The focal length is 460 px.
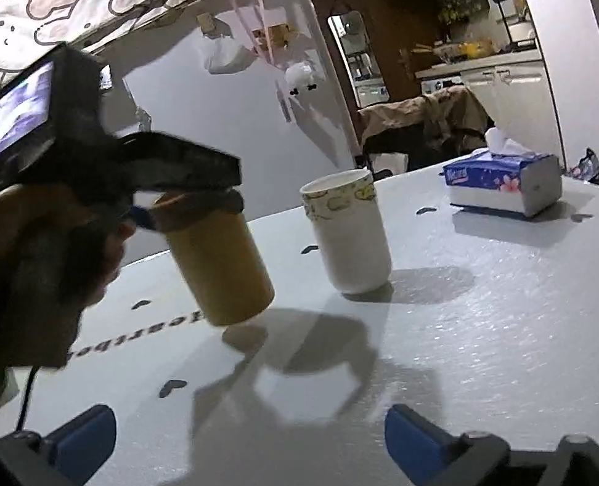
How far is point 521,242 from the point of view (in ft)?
1.287

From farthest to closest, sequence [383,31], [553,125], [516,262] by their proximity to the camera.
[383,31] > [553,125] > [516,262]

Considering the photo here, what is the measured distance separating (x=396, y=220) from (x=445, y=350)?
0.972ft

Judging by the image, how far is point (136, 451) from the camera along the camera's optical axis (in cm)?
26.7

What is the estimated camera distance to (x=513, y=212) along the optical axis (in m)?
0.468

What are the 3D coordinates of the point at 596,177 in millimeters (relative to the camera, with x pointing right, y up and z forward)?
(1181, 291, 1536)

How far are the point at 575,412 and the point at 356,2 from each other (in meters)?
3.523

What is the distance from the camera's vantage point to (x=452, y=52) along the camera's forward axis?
8.905ft

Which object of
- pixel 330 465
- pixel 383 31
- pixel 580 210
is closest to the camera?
pixel 330 465

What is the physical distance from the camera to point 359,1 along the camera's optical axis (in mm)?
3130

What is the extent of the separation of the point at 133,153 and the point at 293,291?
0.814ft

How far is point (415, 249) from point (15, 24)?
1.366 meters

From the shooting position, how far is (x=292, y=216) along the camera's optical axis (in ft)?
2.404

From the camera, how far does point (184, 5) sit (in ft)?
3.835

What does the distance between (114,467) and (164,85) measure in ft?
3.939

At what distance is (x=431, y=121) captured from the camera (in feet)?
4.311

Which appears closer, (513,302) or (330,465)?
(330,465)

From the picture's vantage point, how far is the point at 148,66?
4.038ft

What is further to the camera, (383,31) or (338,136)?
(383,31)

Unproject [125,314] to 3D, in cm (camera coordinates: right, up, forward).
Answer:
(-21.6, -8.7, 53.8)

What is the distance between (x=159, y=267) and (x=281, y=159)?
72.4 centimetres

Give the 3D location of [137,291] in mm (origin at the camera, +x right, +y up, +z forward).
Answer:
(-227, -66, 613)

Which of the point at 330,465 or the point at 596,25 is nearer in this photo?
the point at 330,465
